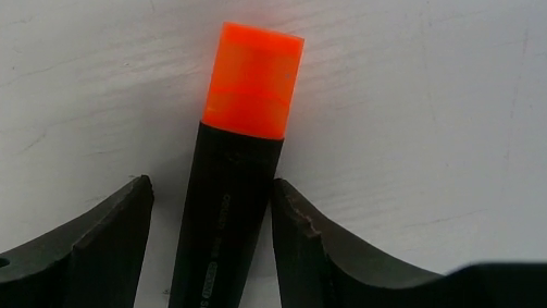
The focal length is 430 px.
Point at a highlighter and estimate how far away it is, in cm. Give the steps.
Location: (239, 143)
Edges: (190, 172), (270, 189)
Size in pixels = √((270 − 190)² + (189 − 172)²) = 82 px
Real size ≈ 2.6 cm
Depth = focal length × real size ÷ size in pixels = 430 × 2.6 ÷ 82 = 13.6 cm
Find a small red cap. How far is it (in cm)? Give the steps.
Location: (256, 64)
Edges: (242, 133), (263, 30)
Size in pixels = √((263 − 242)² + (133 − 30)²) = 105 px
Real size ≈ 3.1 cm
Depth = focal length × real size ÷ size in pixels = 430 × 3.1 ÷ 105 = 12.7 cm
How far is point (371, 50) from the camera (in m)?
0.144
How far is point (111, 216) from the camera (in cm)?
10.6
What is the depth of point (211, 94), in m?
0.131
